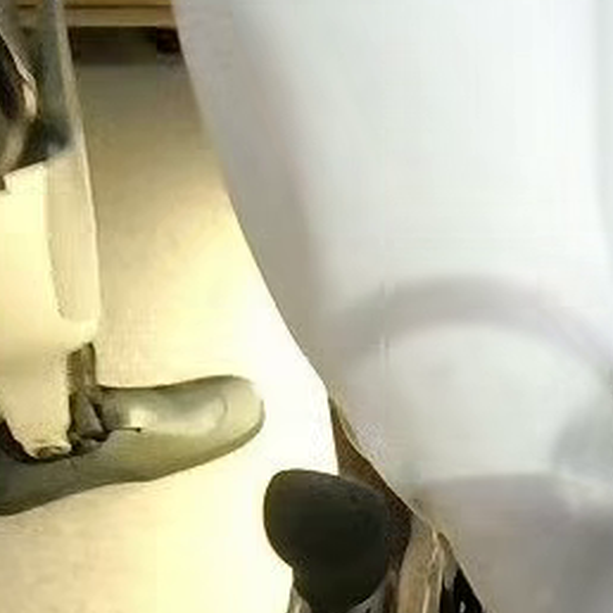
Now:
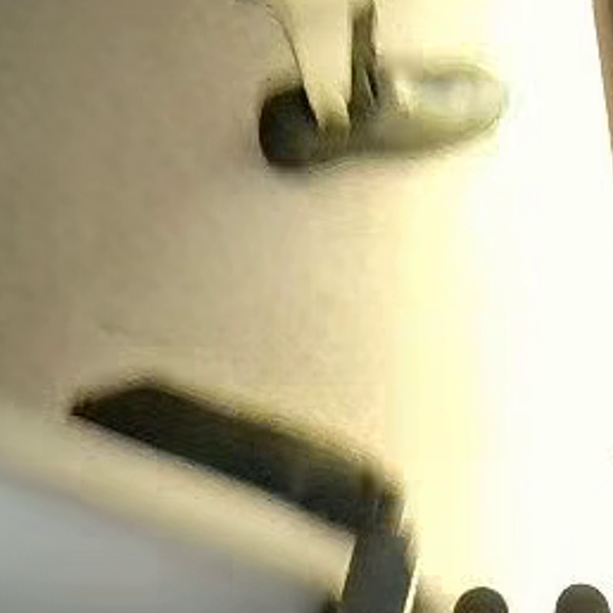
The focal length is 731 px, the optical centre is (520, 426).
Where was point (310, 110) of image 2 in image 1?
[18, 446]
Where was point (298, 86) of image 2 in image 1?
[11, 419]
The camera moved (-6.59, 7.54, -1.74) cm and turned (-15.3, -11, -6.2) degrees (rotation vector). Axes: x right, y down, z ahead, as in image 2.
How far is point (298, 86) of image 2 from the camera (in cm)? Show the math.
Same point in image 1: (11, 419)
Lens distortion: too large to triangulate
Depth by eye ≈ 53.1 cm
